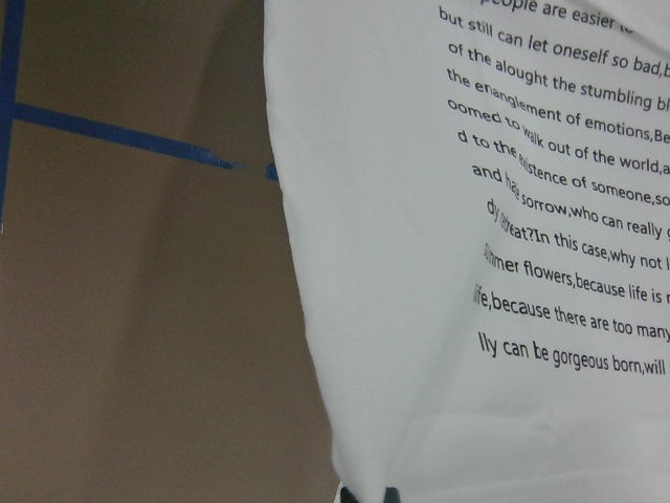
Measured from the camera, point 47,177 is 28.4 centimetres away.
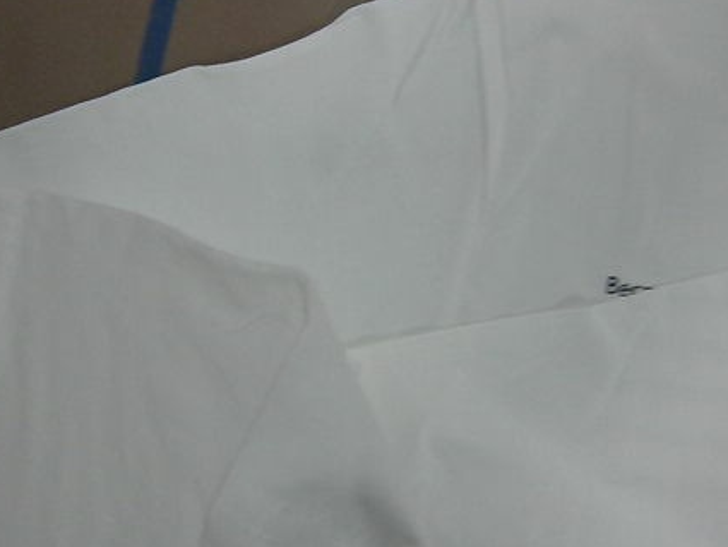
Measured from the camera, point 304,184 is 35.0 centimetres away.
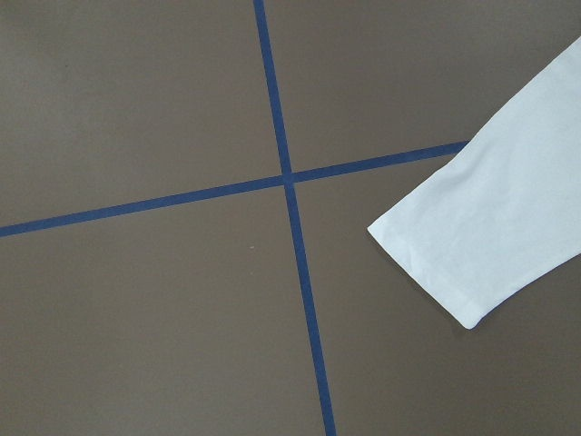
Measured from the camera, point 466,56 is 40.8 centimetres away.
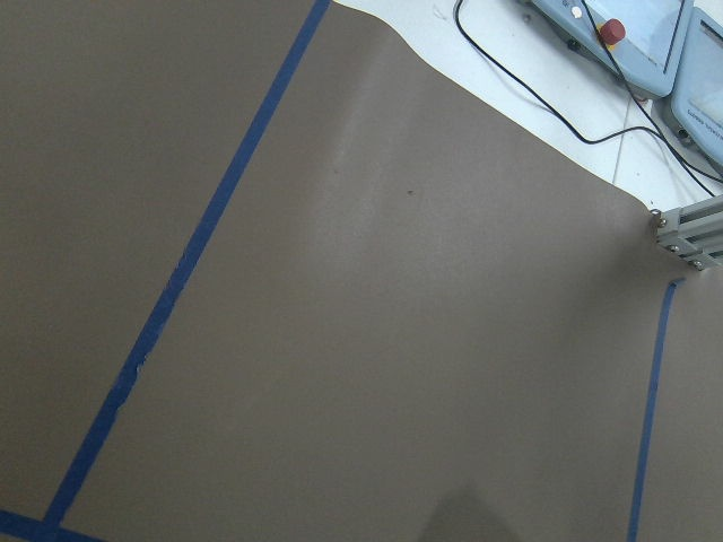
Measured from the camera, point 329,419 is 33.9 centimetres away.
